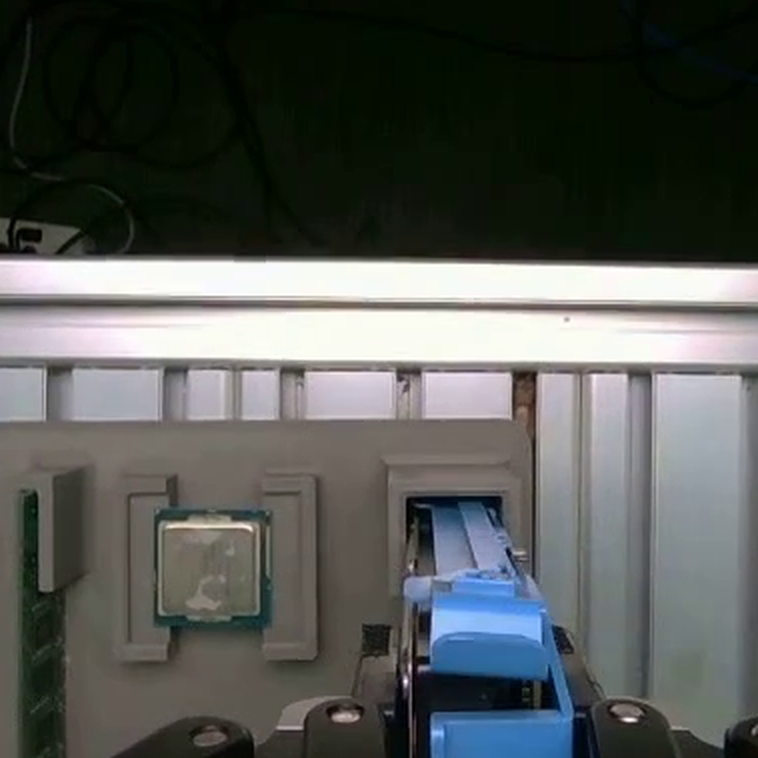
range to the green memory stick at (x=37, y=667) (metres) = 0.24
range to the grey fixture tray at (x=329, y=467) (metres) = 0.26
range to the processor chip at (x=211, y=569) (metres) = 0.25
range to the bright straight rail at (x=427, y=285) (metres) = 0.27
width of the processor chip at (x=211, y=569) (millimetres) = 37
